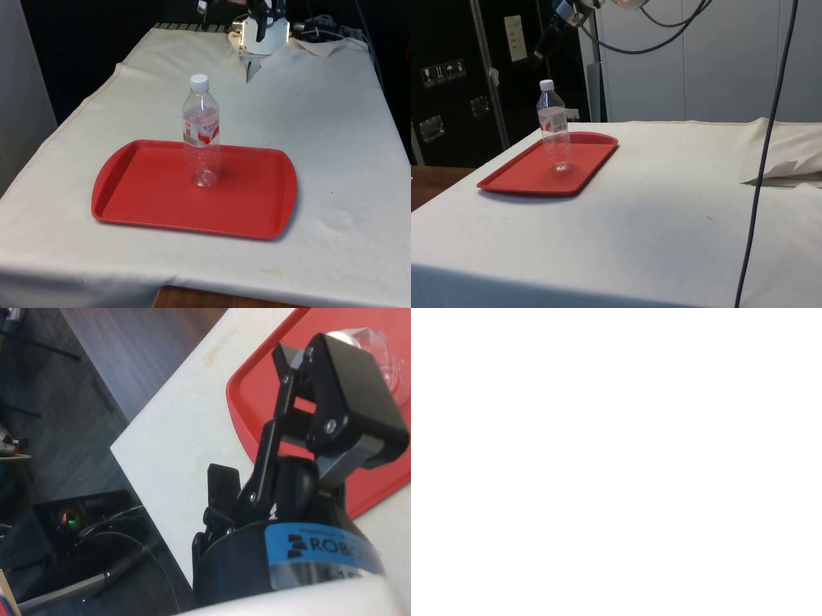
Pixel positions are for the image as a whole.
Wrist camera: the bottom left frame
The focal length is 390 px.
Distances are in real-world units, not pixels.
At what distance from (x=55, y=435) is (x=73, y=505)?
0.68 meters

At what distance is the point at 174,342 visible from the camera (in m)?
0.68

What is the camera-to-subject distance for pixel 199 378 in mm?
626

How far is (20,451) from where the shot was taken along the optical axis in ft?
7.41

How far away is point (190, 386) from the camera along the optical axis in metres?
0.64

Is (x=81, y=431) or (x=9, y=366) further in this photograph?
(x=9, y=366)

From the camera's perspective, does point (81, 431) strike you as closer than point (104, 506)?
No

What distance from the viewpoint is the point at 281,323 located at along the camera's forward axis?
0.53m

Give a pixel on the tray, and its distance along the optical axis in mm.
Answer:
[257, 392], 570 mm

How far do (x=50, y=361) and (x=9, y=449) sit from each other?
0.55 m

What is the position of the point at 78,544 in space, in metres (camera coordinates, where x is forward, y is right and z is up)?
(1.458, -0.475, -0.280)

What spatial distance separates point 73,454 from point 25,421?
17.96 inches

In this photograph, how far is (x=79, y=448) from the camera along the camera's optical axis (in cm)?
199.8

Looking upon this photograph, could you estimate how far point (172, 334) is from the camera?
681 millimetres

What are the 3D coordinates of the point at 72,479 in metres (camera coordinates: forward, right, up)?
(2.043, -0.696, -0.052)

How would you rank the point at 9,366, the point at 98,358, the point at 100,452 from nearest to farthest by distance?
1. the point at 98,358
2. the point at 100,452
3. the point at 9,366

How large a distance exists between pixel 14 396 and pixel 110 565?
48.17 inches

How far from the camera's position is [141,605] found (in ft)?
5.90
